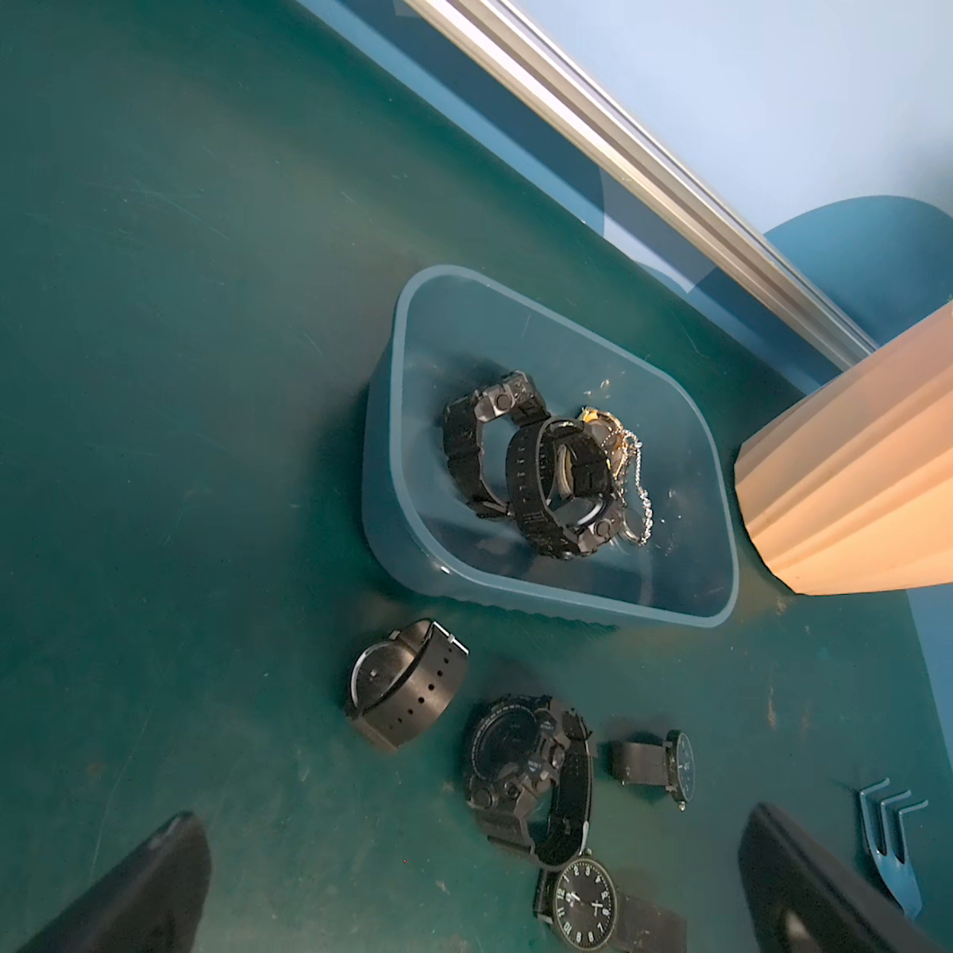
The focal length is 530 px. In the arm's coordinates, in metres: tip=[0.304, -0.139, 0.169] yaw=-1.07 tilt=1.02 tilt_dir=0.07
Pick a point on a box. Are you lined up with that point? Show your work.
Box: at (382, 480)
Spot straight below the gripper: (258, 771)
Gap right in the picture ~ 0.021 m
Gap up in the picture ~ 0.105 m
Picture right, in the arm's axes = (cos(yaw), sin(yaw)) = (cos(-1.07), sin(-1.07)) = (0.480, -0.877)
Picture up, in the arm's axes = (-sin(yaw), cos(yaw)) = (0.877, 0.480)
Move = gap right * picture right + gap up * picture up = 0.021 * (0.480, -0.877) + 0.105 * (0.877, 0.480) = (0.102, 0.032) m
Target = tip + move = (0.304, -0.139) + (0.102, 0.032) = (0.406, -0.107) m
Distance to move = sqrt(0.102**2 + 0.032**2) = 0.107 m
Lined up (within 0.02 m)? 0.107 >= 0.02, so no
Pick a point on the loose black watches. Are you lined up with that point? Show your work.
Loose black watches: at (518, 768)
Spot straight below the gripper: (258, 771)
Gap right in the picture ~ 0.099 m
Gap up in the picture ~ 0.000 m
Picture right, in the arm's axes = (cos(yaw), sin(yaw)) = (cos(-1.07), sin(-1.07)) = (0.480, -0.877)
Picture up, in the arm's axes = (-sin(yaw), cos(yaw)) = (0.877, 0.480)
Move = gap right * picture right + gap up * picture up = 0.099 * (0.480, -0.877) + 0.000 * (0.877, 0.480) = (0.048, -0.087) m
Target = tip + move = (0.304, -0.139) + (0.048, -0.087) = (0.352, -0.226) m
Distance to move = sqrt(0.048**2 + (-0.087)**2) = 0.099 m
Lined up (within 0.02 m)? 0.099 >= 0.02, so no
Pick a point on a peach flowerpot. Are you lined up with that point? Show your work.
Peach flowerpot: at (877, 470)
Spot straight below the gripper: (258, 771)
Gap right in the picture ~ 0.365 m
Gap up in the picture ~ 0.175 m
Picture right, in the arm's axes = (cos(yaw), sin(yaw)) = (cos(-1.07), sin(-1.07)) = (0.480, -0.877)
Picture up, in the arm's axes = (-sin(yaw), cos(yaw)) = (0.877, 0.480)
Move = gap right * picture right + gap up * picture up = 0.365 * (0.480, -0.877) + 0.175 * (0.877, 0.480) = (0.329, -0.236) m
Target = tip + move = (0.304, -0.139) + (0.329, -0.236) = (0.633, -0.375) m
Distance to move = sqrt(0.329**2 + (-0.236)**2) = 0.405 m
Lined up (within 0.02 m)? 0.405 >= 0.02, so no
